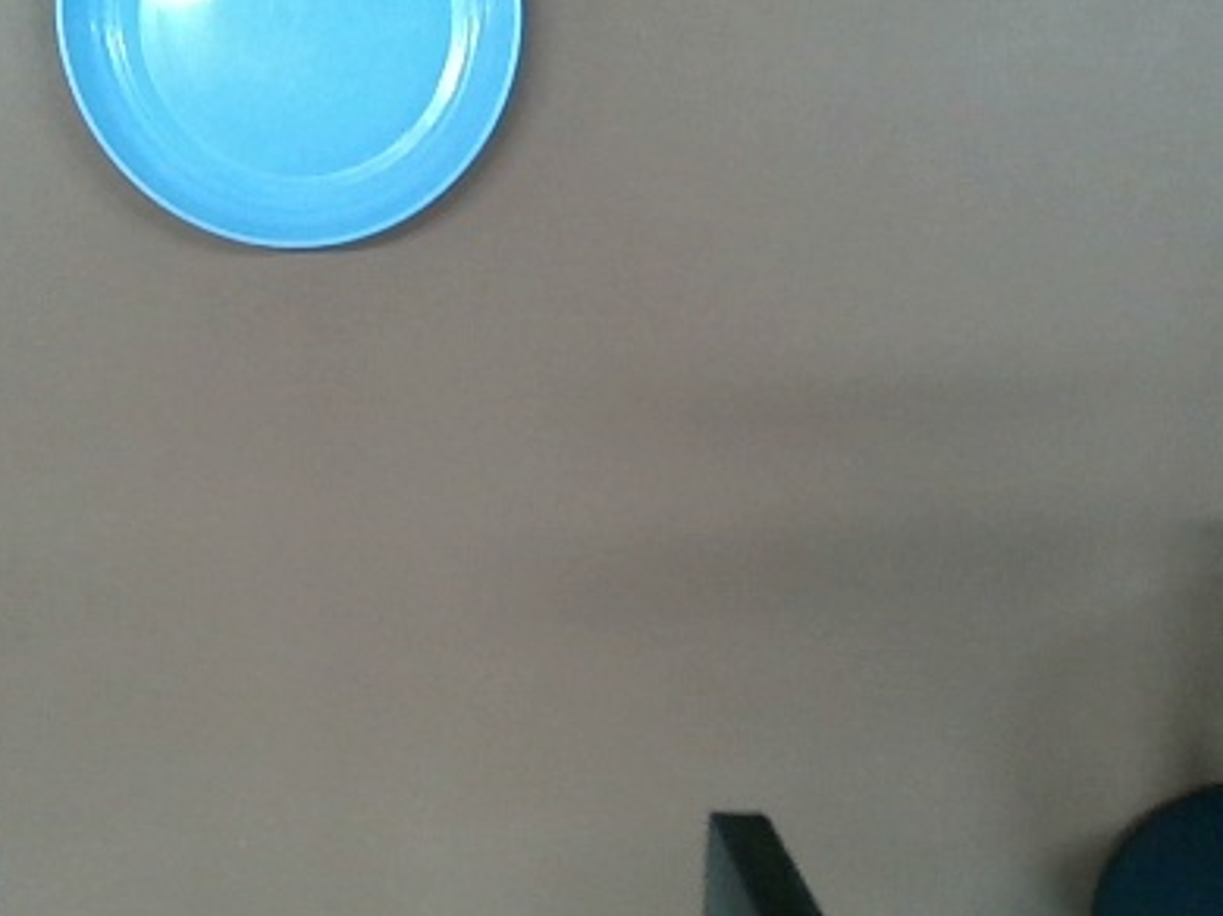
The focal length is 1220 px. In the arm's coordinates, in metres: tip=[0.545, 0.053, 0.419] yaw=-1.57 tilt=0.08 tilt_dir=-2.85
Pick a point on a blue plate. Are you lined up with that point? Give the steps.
Blue plate: at (290, 7)
Going straight down, the gripper lands at: (389, 360)
Error right in the picture ≈ -0.040 m
Error up in the picture ≈ 0.159 m
Picture right, in the arm's axes = (cos(yaw), sin(yaw)) = (cos(-1.57), sin(-1.57)) = (0.001, -1.000)
Picture up, in the arm's axes = (-sin(yaw), cos(yaw)) = (1.000, 0.001)
Move = error right * picture right + error up * picture up = -0.040 * (0.001, -1.000) + 0.159 * (1.000, 0.001) = (0.159, 0.040) m
New position = tip + move = (0.545, 0.053) + (0.159, 0.040) = (0.704, 0.093) m
Distance to move = sqrt(0.159^2 + 0.040^2) = 0.164 m
Lined up (within 0.02 m)? 0.164 >= 0.02, so no
